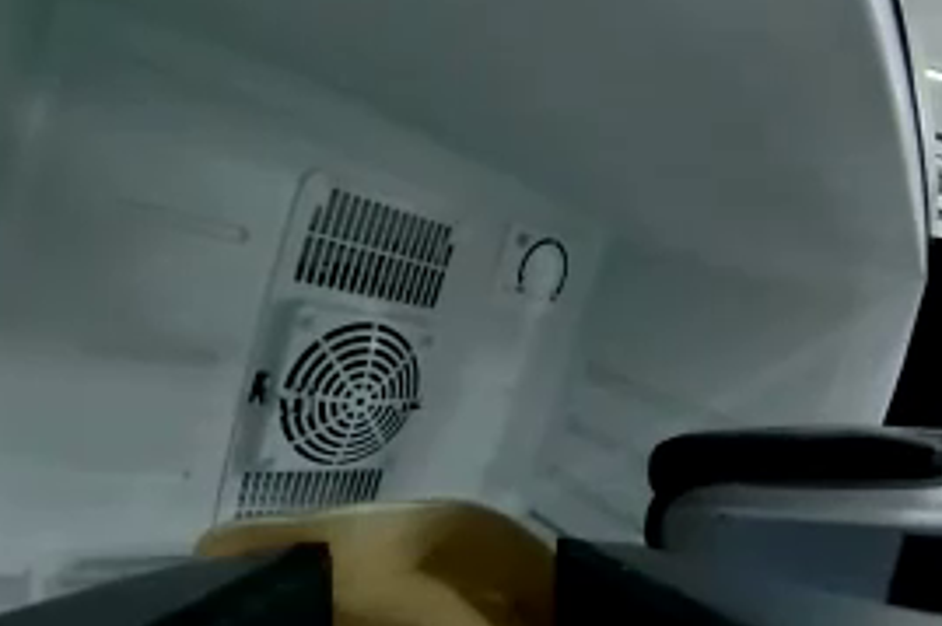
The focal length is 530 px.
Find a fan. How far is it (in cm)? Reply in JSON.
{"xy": [348, 393], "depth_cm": 26.3}
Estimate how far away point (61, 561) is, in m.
0.198
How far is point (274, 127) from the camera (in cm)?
21.9
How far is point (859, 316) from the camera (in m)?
0.240
